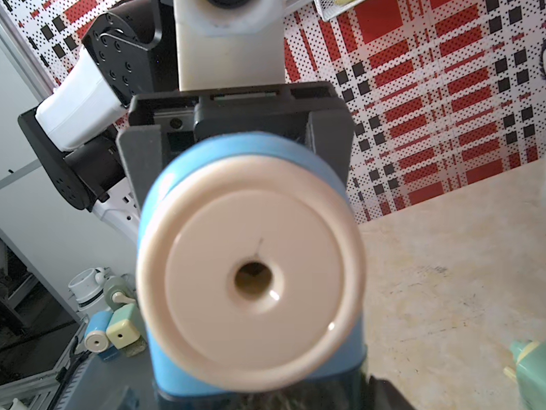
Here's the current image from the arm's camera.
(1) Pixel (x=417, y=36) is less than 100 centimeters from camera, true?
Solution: Yes
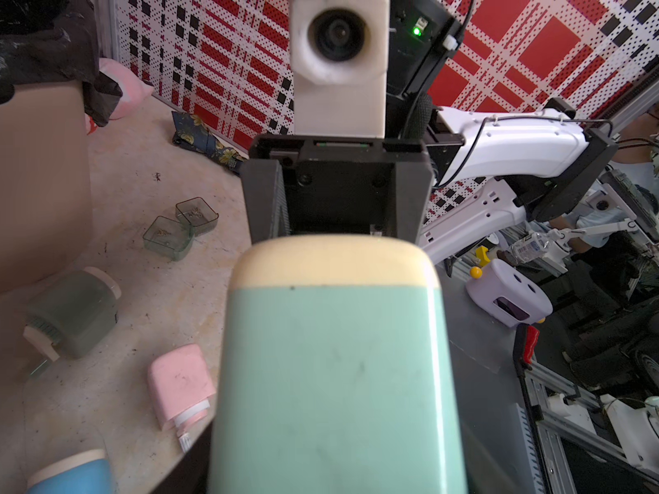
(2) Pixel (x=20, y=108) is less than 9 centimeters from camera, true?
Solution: No
